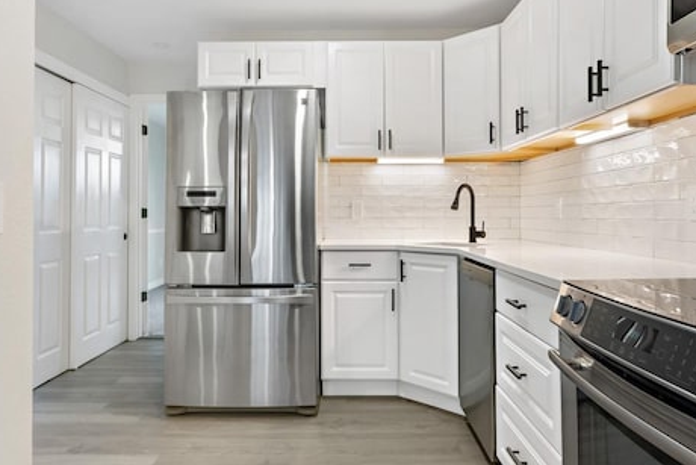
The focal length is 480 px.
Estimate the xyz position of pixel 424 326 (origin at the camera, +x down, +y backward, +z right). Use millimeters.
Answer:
(528, -2754, 433)

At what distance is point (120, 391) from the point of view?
3.07 m

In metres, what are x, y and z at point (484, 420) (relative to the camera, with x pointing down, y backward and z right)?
(0.81, -2.14, 0.60)

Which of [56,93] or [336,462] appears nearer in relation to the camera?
[336,462]

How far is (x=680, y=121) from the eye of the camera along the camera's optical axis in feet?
5.72

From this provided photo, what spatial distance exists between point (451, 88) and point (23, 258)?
102 inches

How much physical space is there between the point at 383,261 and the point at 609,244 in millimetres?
1195

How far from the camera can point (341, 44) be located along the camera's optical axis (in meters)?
3.05

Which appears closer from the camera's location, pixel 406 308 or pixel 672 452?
pixel 672 452

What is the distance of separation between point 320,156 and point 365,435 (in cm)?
166

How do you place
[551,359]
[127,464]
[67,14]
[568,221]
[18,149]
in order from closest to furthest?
[18,149], [551,359], [127,464], [568,221], [67,14]

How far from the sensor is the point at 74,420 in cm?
264

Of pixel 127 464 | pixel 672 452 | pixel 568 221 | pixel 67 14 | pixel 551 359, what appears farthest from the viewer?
pixel 67 14

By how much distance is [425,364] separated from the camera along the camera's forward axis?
9.05 feet

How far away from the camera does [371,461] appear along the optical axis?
7.26ft

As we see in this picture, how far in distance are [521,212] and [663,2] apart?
2.08m

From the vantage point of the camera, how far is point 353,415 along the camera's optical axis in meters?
2.71

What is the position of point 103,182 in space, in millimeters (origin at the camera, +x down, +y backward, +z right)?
(-401, -3764, -1944)

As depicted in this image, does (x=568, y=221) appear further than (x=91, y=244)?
No

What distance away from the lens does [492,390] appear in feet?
6.67

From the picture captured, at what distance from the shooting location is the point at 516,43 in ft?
8.09

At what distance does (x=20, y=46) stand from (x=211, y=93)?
1.75m

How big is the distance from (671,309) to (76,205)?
3590 mm
